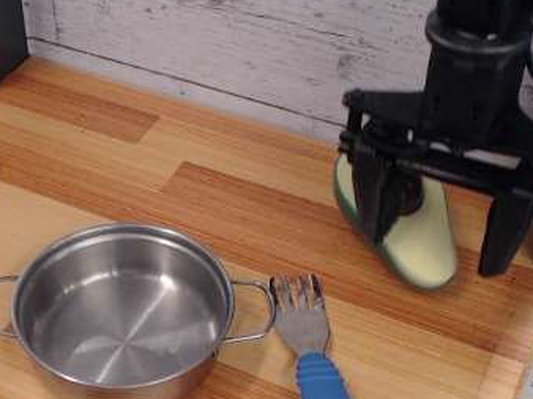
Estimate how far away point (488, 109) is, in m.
0.380
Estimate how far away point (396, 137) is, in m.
0.428
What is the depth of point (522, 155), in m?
0.386
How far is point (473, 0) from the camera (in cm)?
35.8
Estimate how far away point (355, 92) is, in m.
0.425
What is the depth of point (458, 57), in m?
0.364
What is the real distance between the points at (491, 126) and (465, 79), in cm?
2.5
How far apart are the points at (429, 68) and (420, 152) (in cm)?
4.6
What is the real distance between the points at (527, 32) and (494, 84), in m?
0.022
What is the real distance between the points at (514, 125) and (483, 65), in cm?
4.2
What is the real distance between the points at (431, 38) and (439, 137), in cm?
4.5
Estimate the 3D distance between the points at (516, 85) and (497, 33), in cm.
5.5
